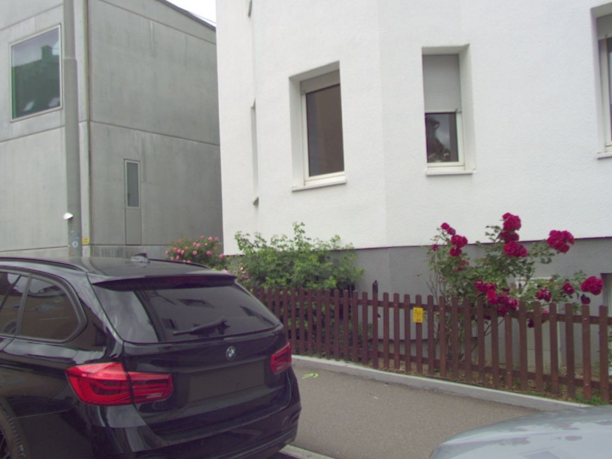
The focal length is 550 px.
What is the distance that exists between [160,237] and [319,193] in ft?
25.6

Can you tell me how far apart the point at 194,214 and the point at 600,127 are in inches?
430

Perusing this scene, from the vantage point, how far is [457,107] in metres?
7.37

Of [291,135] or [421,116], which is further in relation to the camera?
[291,135]

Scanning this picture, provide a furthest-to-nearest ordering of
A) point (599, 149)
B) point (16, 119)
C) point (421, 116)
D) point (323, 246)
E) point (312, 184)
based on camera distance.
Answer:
1. point (16, 119)
2. point (312, 184)
3. point (323, 246)
4. point (421, 116)
5. point (599, 149)

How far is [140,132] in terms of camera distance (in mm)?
13843

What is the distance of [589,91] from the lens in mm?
6302

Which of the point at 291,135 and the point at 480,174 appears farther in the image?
the point at 291,135

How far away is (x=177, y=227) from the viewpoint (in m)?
14.7

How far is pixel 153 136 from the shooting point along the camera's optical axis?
14169 millimetres

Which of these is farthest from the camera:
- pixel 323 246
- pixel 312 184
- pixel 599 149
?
pixel 312 184

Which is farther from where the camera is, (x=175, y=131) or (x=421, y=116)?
(x=175, y=131)

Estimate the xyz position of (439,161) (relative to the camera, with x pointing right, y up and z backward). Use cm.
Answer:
(170, 85, -730)

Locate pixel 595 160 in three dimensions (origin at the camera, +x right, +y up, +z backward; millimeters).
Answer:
(3081, 714, -6272)

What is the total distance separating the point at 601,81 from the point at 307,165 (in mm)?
3631

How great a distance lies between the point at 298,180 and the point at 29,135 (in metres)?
9.16

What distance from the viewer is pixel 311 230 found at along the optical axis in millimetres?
7543

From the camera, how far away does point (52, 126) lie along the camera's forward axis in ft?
43.2

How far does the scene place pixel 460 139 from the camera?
24.2ft

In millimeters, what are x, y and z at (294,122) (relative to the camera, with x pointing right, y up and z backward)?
(-173, 1479, -7857)

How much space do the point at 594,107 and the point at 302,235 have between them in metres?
3.68

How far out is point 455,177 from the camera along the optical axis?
6.99 meters

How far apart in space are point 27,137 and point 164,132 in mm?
3560
